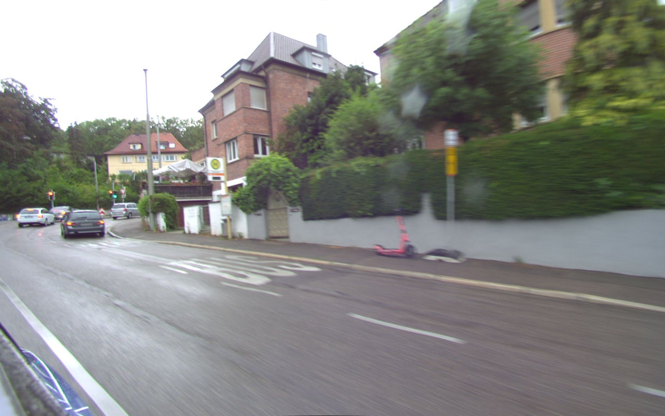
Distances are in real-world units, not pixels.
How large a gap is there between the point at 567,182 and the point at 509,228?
144cm

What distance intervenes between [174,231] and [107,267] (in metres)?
12.3

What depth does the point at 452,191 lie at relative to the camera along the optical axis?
8.38 metres

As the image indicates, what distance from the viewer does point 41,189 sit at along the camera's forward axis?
5598 cm

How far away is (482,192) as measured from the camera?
7868 mm

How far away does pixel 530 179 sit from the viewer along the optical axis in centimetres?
725

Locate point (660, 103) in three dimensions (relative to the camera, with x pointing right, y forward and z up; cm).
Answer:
(601, 623, 181)

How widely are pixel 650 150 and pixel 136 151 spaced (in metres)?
79.9

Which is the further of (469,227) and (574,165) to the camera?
(469,227)

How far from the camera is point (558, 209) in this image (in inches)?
274

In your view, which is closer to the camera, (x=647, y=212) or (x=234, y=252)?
(x=647, y=212)

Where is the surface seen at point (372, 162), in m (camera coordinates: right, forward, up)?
(1.30, 10.06, 1.26)

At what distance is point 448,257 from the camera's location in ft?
26.3

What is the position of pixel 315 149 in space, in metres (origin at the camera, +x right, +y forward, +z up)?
(-0.57, 16.96, 2.74)

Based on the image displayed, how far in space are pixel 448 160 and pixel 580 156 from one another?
104 inches

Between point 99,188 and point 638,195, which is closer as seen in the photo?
point 638,195

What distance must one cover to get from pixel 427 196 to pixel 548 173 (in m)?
2.73

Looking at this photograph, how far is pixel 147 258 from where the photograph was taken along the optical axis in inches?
417

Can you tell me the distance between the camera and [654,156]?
600cm

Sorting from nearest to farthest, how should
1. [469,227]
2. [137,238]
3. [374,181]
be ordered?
[469,227], [374,181], [137,238]

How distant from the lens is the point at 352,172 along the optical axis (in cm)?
1031

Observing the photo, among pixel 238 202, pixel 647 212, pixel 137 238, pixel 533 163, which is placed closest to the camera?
pixel 647 212

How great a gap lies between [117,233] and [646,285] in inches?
917
